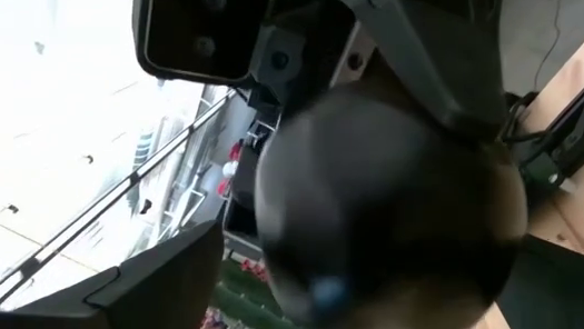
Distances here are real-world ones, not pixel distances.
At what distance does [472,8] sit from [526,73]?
8.292 ft

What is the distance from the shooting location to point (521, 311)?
0.081 metres

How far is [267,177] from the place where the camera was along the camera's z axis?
7.1 centimetres

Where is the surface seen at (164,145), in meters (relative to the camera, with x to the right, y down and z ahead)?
(-1.605, -0.243, 4.686)

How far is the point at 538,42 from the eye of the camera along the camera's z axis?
2.153 meters

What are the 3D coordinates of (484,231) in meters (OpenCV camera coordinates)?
(0.033, 0.012, 0.059)

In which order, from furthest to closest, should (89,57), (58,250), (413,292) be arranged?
(89,57), (58,250), (413,292)

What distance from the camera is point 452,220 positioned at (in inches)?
2.27

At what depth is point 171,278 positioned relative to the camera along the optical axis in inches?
3.07

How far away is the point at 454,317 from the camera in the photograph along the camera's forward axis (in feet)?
0.210

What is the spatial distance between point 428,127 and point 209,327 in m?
3.152

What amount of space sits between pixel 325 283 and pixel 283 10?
11.1 cm

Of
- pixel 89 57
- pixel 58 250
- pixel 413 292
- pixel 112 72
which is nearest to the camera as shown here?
pixel 413 292

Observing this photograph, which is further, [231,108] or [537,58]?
[231,108]

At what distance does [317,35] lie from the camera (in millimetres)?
131

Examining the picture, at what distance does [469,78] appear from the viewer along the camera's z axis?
0.064 meters

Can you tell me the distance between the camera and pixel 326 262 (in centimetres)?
6.1

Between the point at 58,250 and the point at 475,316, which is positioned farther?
the point at 58,250

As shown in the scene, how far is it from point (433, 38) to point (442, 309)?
2.04 inches

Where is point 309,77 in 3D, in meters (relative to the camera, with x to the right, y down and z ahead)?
(0.007, -0.033, 0.138)

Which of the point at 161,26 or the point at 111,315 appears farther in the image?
the point at 161,26

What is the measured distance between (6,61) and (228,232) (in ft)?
10.810

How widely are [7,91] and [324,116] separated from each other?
11.347 feet
